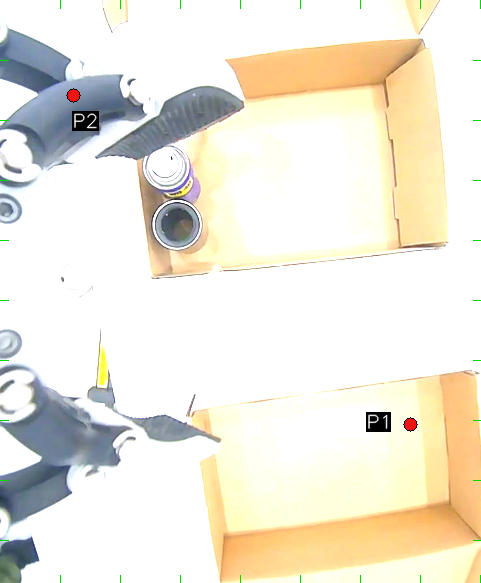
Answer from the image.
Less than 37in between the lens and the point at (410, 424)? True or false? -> True
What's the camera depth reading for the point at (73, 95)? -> ~2.7in
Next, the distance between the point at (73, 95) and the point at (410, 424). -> ~18.7in
